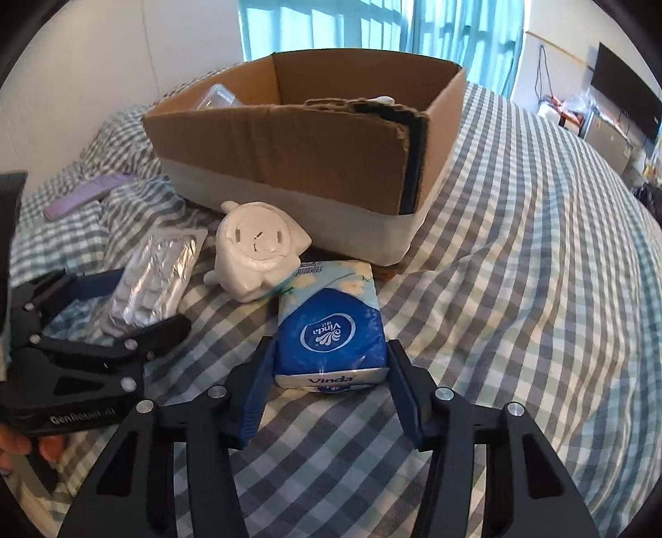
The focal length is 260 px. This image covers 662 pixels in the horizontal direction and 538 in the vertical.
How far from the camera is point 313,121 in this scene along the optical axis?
0.086m

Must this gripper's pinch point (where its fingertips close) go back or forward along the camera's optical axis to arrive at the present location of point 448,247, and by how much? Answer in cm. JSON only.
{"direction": "forward", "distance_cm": 4.9}

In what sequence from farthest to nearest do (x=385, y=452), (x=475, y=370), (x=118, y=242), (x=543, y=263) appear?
(x=118, y=242), (x=543, y=263), (x=475, y=370), (x=385, y=452)

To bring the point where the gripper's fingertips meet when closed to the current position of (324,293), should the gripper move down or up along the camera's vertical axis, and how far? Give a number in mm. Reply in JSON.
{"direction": "up", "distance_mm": 29}

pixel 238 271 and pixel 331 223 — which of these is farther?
pixel 331 223

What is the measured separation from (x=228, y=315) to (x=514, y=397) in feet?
0.536

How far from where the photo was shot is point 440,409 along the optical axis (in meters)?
0.069

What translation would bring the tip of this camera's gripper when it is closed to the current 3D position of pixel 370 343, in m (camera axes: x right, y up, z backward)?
(0.017, 0.007, 0.018)

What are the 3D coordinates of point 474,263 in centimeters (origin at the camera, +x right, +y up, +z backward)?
(10.0, 1.0, -15.9)

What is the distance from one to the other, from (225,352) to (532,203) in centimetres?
29.0

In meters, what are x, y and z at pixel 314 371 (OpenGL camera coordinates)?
(-0.007, -0.040, -0.105)

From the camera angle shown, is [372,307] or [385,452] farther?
[372,307]

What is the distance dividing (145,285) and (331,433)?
15.3 centimetres

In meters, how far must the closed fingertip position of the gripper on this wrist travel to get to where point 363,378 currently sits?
0.027

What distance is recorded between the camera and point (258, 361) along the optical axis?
95mm

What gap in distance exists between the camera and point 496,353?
4.55 inches

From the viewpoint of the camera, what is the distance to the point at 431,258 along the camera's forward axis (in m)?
0.175

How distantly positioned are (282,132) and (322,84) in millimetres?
204

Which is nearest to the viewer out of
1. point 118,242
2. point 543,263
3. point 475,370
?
point 475,370

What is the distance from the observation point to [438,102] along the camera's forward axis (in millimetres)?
79

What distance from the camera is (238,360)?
0.409 ft

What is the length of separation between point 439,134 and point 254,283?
0.356 ft

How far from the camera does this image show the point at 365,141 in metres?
0.085

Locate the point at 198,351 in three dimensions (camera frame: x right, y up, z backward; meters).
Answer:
(-0.073, -0.041, -0.124)

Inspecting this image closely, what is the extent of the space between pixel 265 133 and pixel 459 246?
0.156 metres

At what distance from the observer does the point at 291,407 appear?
0.110 meters

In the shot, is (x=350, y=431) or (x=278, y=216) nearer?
(x=350, y=431)
